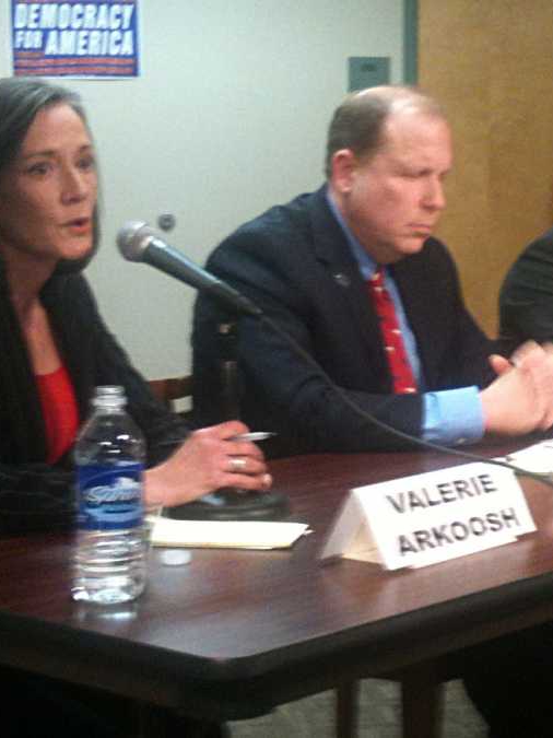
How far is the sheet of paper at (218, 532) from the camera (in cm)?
162.5
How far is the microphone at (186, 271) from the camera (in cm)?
167.1
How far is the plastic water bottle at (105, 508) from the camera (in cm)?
140.9
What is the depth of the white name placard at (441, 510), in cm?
153.6
